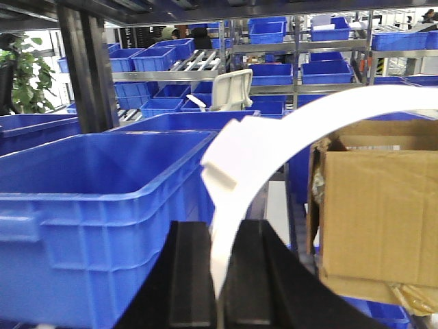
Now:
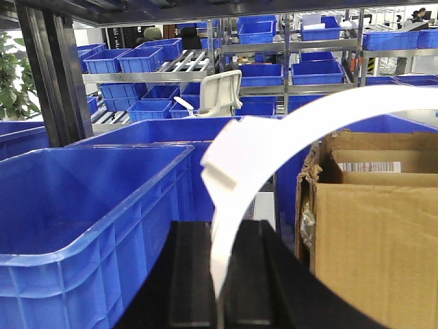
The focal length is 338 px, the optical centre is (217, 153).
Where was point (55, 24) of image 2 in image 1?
[90, 24]
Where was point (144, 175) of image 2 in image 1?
[172, 157]
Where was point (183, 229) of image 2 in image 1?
on the gripper
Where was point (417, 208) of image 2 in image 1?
[405, 169]
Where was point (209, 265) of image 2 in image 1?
on the gripper
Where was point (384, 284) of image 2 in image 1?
[379, 231]
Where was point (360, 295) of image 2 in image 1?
[360, 241]
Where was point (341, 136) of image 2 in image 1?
hidden
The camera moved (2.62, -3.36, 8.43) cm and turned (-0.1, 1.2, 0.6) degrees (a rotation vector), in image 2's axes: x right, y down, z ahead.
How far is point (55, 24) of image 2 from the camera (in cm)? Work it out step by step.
In image 1: (90, 24)
Lens distortion: small
With the camera's turn undone = (90, 24) rotated by (0.1, -1.2, -0.6) degrees = (80, 24)
Disparity in x = 80 - 55 = 25 px
Pixels from centre = 80 - 217 = -137 px
Depth = (focal length · move right - pixels from centre · move ahead) / disparity = (338 · 2.62 - (-137) · 8.43) / 25 = (885.56 - (-1154.91)) / 25 = 2040.47 / 25 = 81.6 cm
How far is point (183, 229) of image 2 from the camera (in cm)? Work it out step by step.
In image 1: it moves with the camera, so can't triangulate
Depth by eye ≈ 10.4 cm
